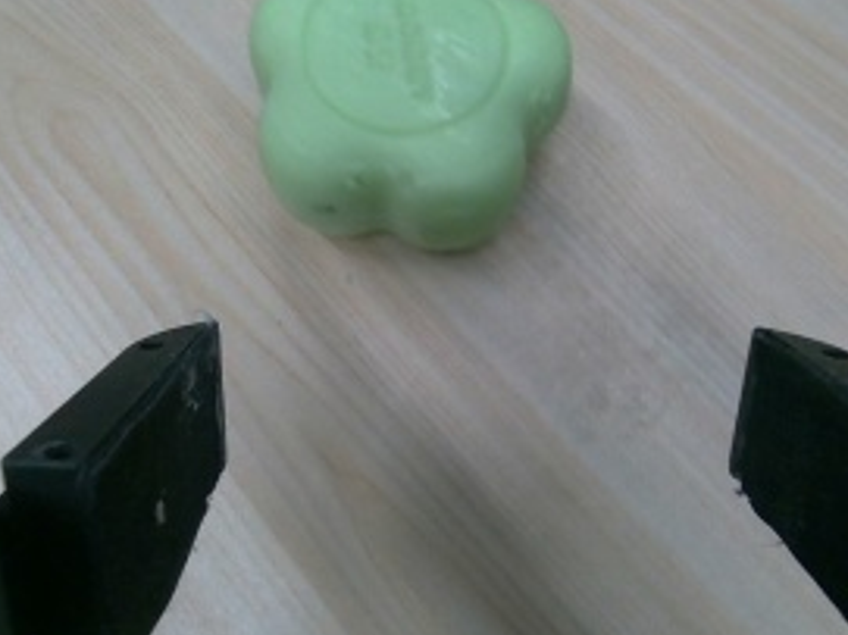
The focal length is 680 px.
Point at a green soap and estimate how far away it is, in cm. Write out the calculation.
Position in the image: (411, 57)
Edges: (264, 92), (567, 92)
Size in the image = 567 - 264 = 303 px
Physical size ~ 5.8 cm
Distance from the camera = focal length * physical size / size in the image = 680 * 5.8 / 303 = 13.0 cm
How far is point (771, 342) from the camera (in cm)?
8.6
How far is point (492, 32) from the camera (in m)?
0.126
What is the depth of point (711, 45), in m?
0.165
